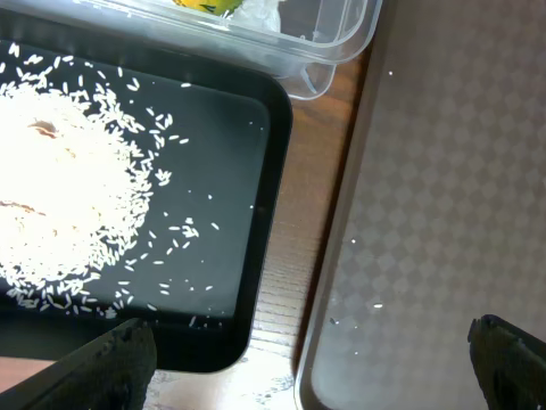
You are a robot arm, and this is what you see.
The approach-axis offset between the TCP and the black tray near (x=232, y=112) is 18.0 cm.
The left-right offset of the black tray near (x=232, y=112) with respect to the end effector is 5.2 cm to the left.
